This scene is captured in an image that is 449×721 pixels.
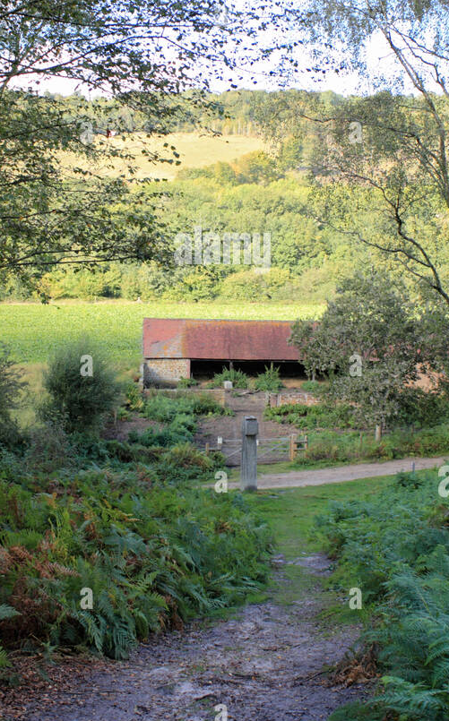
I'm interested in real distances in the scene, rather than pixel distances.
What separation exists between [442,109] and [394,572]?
42.5 feet

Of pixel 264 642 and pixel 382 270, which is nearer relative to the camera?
pixel 264 642

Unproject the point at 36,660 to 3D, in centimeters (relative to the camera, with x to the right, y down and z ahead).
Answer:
(-168, 266, 735)

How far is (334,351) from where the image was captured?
3495cm

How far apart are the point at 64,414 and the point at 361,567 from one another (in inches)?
806

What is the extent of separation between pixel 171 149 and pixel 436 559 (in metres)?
4.37

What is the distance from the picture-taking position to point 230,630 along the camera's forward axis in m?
9.12

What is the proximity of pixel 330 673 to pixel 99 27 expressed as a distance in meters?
5.84

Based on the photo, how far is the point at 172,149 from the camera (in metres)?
6.79

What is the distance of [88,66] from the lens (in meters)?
6.47

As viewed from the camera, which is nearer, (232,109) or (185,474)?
(232,109)

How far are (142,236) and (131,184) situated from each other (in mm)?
1303

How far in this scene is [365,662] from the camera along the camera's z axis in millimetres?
6872

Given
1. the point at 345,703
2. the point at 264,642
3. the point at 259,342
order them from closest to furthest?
the point at 345,703 < the point at 264,642 < the point at 259,342

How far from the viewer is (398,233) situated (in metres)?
17.5

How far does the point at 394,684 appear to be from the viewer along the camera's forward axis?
15.9 feet

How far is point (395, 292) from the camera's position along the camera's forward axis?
34.8 metres

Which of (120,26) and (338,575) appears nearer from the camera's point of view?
(120,26)

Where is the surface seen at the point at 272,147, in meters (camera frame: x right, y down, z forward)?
(1.09, -4.78, 17.47)

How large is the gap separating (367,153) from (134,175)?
10796 mm

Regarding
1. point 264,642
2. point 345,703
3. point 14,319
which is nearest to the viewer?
point 345,703

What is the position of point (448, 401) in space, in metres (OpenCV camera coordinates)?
(9.59, 1.71, 34.34)

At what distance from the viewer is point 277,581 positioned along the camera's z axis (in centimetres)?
1159
